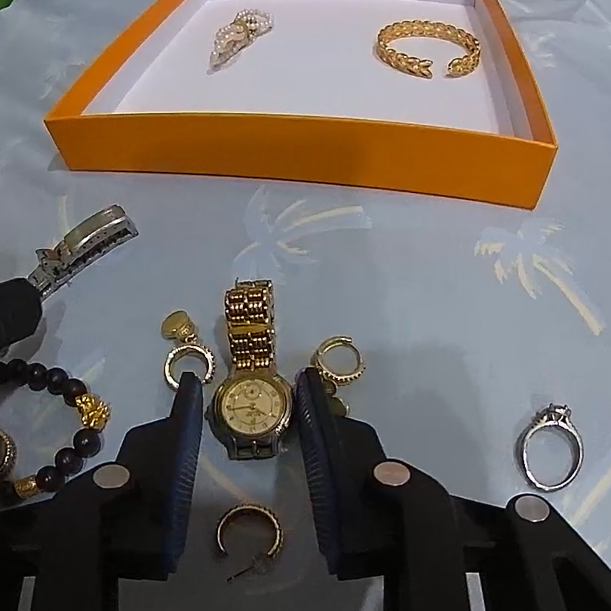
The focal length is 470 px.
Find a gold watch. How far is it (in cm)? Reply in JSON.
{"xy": [252, 403], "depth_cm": 11.8}
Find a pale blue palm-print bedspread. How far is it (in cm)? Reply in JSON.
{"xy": [578, 301], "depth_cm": 12.8}
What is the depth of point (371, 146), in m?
0.155
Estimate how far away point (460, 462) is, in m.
0.108
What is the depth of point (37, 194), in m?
0.202
